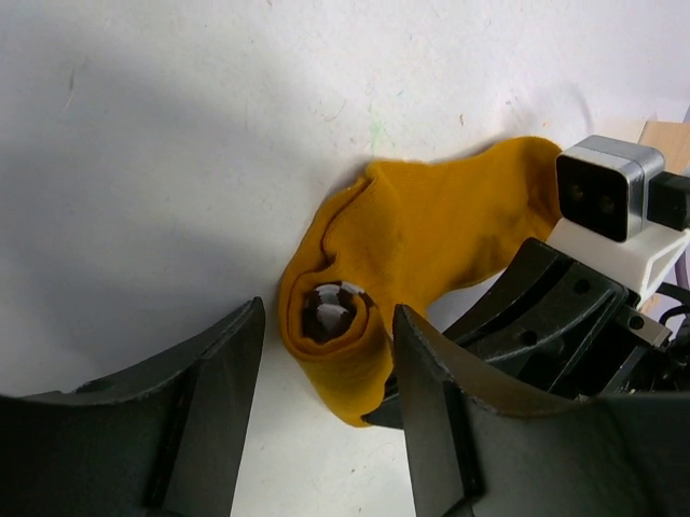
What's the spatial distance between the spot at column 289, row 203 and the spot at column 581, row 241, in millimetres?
About 158 millimetres

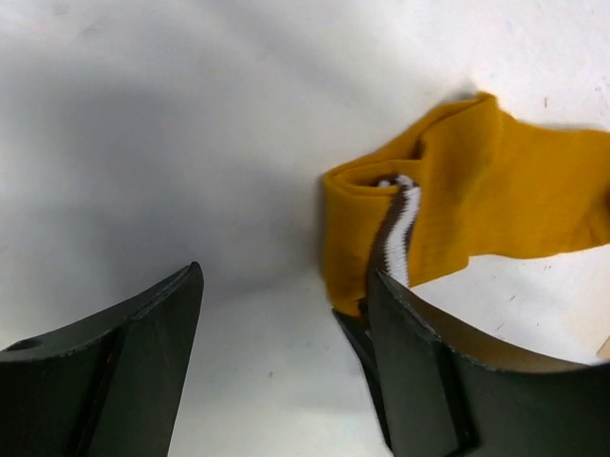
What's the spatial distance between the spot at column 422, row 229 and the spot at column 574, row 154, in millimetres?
About 118 millimetres

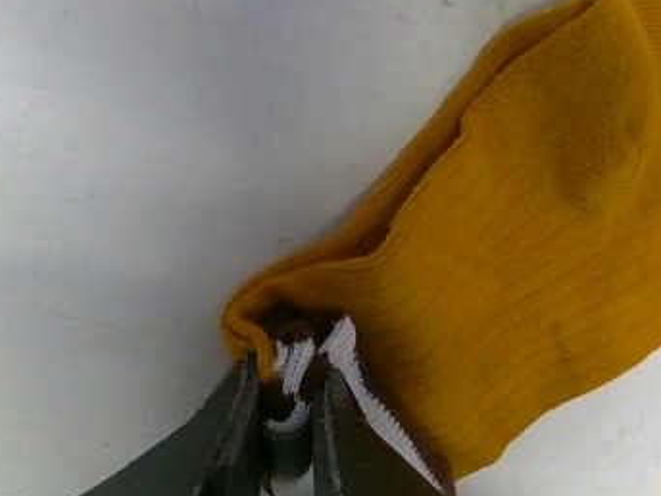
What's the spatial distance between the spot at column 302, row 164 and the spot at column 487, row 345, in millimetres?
About 62 millimetres

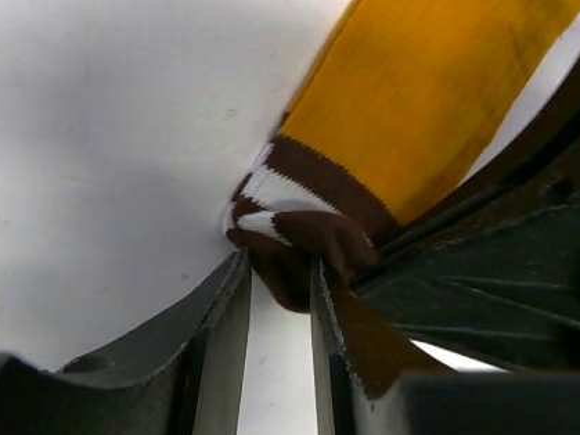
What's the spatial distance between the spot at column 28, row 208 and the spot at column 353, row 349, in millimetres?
About 88 millimetres

